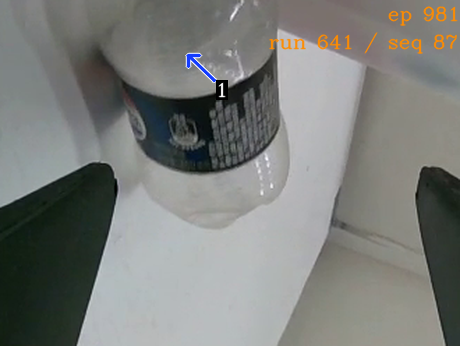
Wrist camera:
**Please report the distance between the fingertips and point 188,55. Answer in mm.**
42

